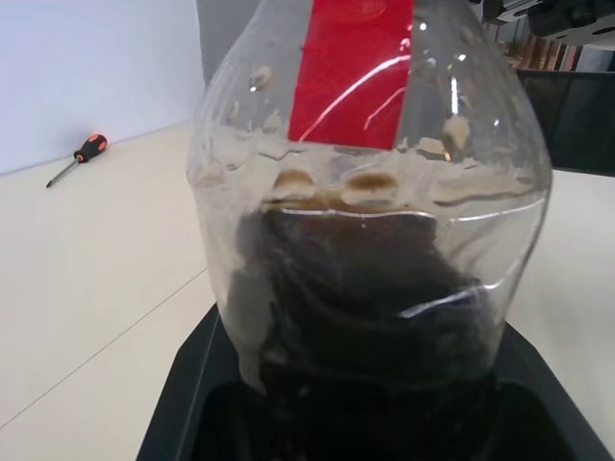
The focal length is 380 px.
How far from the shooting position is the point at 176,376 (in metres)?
0.064

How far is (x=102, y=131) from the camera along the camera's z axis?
1.965ft

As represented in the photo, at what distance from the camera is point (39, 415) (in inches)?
7.89

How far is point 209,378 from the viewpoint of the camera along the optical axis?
0.209ft

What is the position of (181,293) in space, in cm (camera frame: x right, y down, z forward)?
(-9.7, 4.7, 28.9)

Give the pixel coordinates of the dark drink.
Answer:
(365, 318)

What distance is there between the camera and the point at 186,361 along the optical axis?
0.218ft

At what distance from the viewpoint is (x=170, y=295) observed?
288 mm

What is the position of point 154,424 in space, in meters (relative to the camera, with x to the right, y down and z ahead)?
(-0.024, 0.030, 0.058)

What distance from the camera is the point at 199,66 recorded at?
2.455 ft

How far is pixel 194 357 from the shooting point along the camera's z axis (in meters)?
0.067
